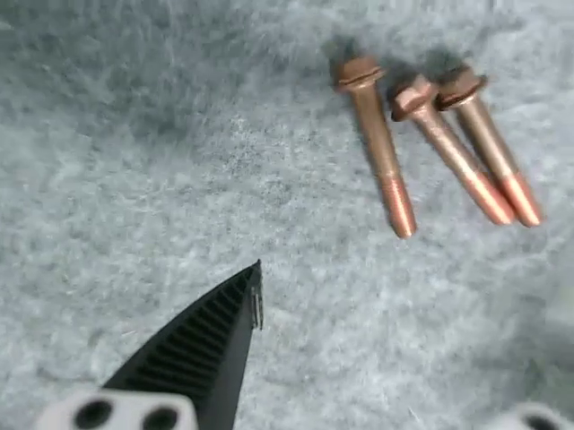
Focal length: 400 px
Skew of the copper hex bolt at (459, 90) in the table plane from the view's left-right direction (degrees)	49
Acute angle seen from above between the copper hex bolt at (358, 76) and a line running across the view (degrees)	66
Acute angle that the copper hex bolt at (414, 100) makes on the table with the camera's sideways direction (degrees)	42
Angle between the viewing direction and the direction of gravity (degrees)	11
